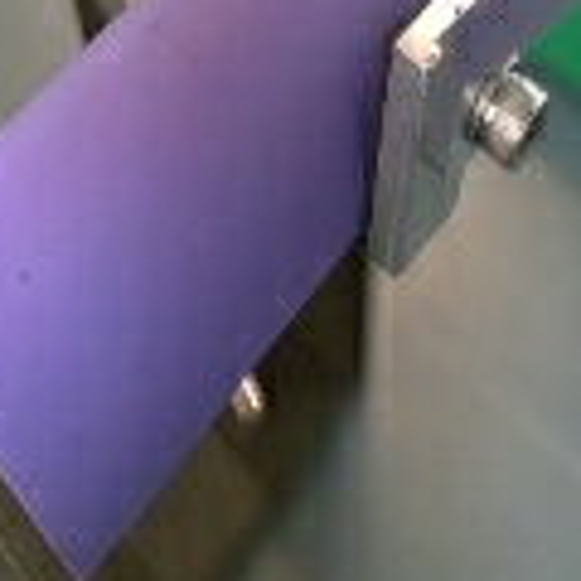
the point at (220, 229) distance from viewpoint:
0.12 m
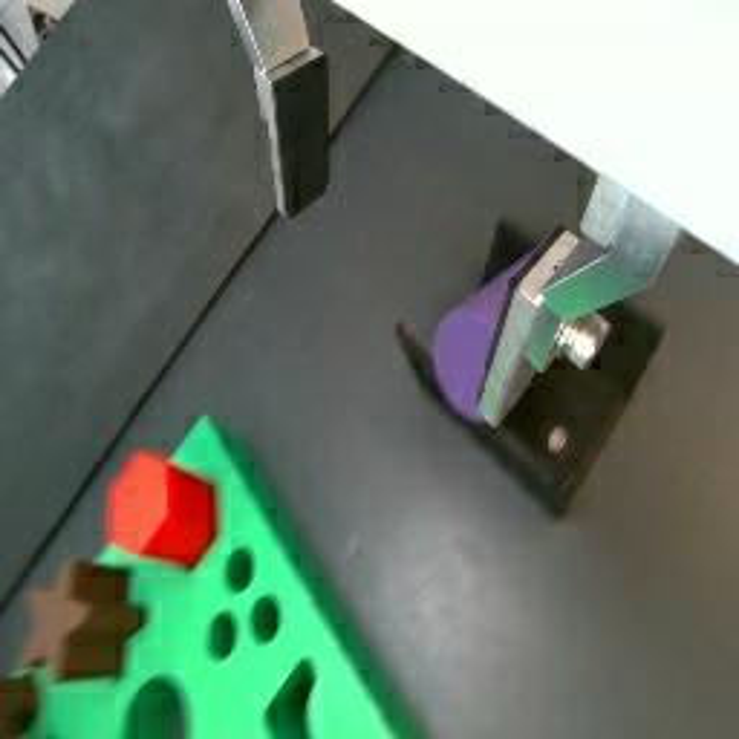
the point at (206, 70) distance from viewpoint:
0.41 m
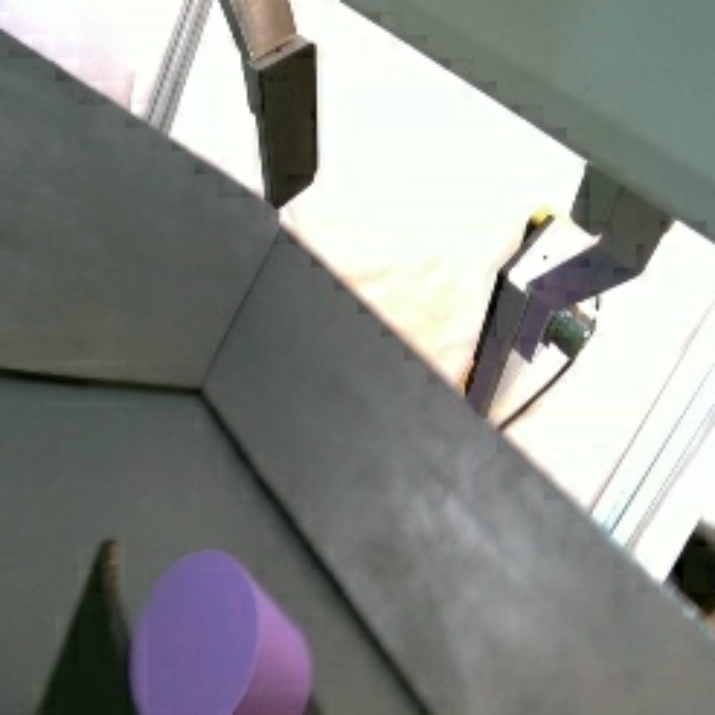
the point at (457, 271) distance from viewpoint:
0.59 m
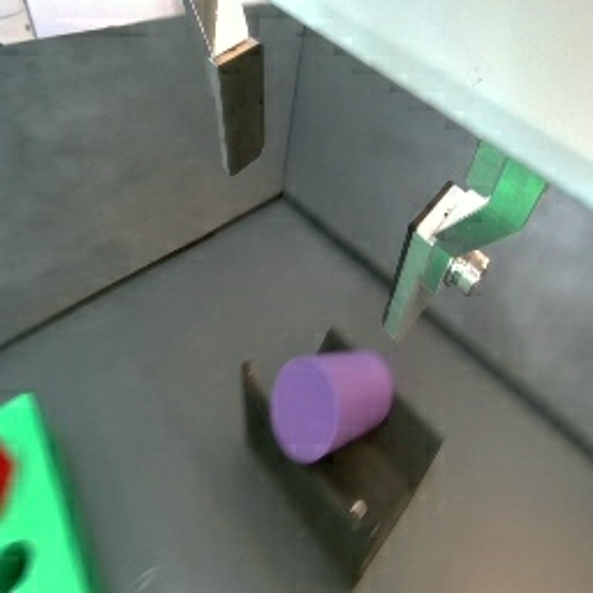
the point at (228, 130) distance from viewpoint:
0.15 m
